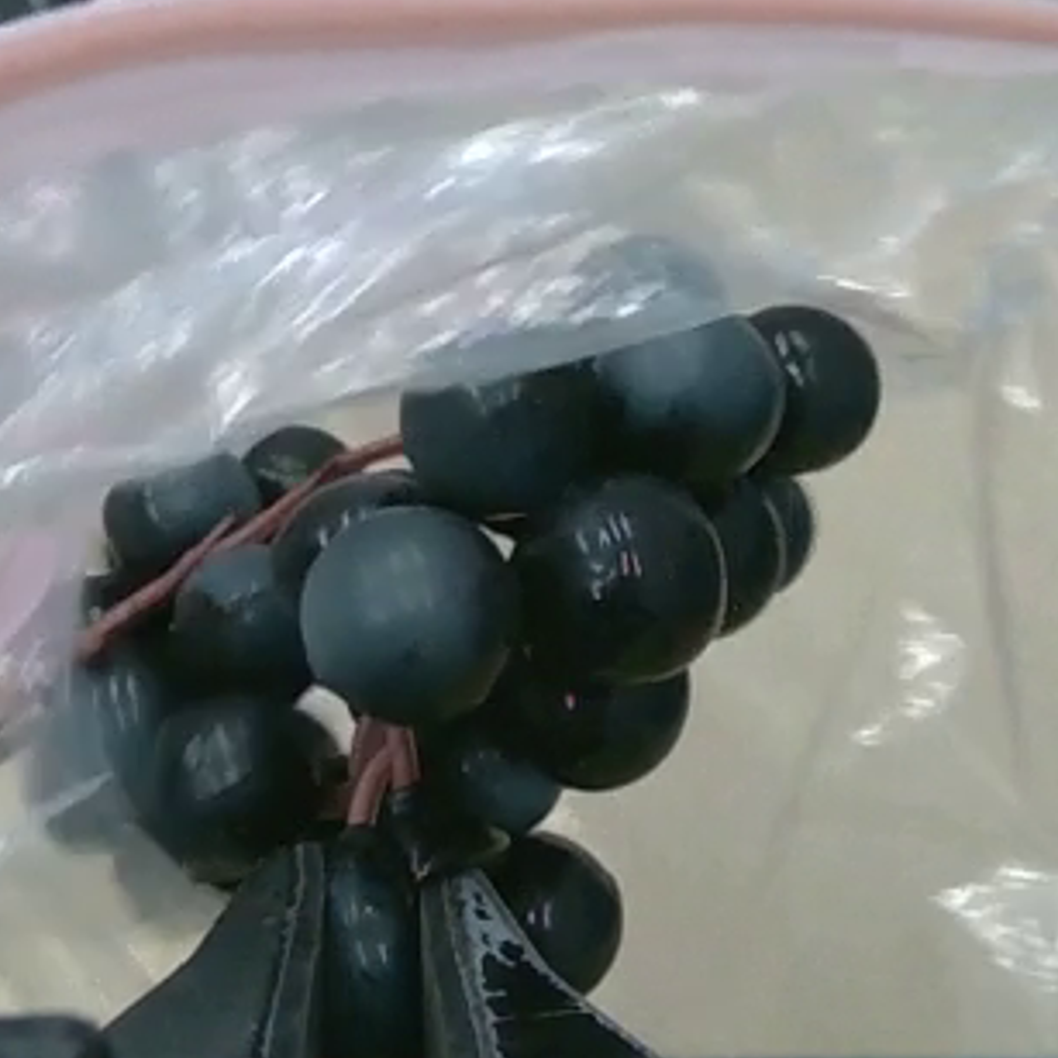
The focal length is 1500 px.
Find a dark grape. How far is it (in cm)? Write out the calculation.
Position in the image: (466, 570)
Edge pixels: (304, 582), (512, 644)
Span in pixels = √((512 − 304)² + (644 − 582)²) = 217 px
Physical span ≈ 2.1 cm
Distance from the camera = focal length × physical span ÷ span in pixels = 1500 × 2.1 ÷ 217 = 14.5 cm
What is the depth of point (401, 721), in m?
0.146
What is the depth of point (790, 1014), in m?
0.298
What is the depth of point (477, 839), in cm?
15.2
